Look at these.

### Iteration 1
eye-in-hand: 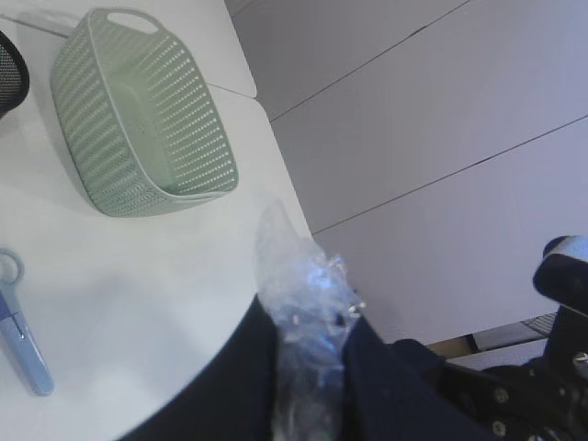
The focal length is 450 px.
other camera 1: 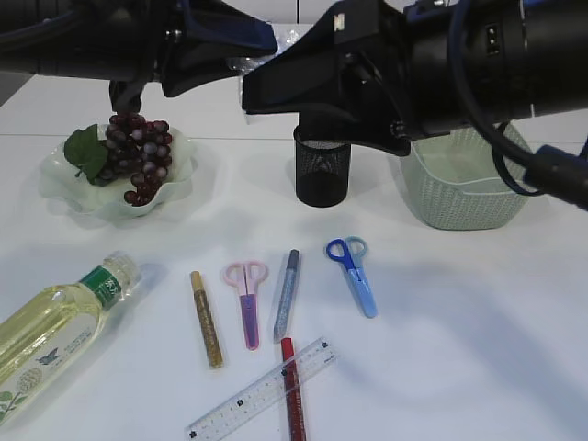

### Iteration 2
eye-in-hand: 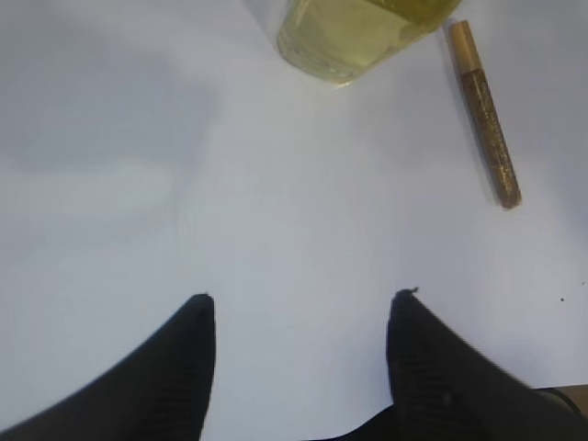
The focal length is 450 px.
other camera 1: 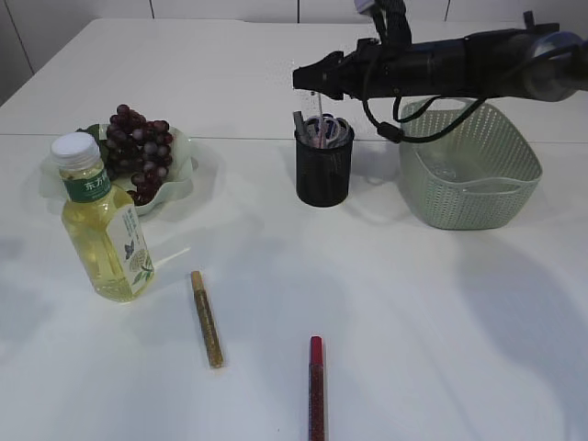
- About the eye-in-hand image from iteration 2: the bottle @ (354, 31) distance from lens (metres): 0.193
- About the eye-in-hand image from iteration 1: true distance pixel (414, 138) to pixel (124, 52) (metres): 0.907
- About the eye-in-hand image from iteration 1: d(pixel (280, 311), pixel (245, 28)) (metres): 1.561
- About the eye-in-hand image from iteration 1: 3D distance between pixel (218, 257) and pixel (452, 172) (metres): 0.839
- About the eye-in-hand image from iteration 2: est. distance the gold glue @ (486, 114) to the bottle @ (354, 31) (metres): 0.150
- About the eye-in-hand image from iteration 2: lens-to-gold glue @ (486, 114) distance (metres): 0.302
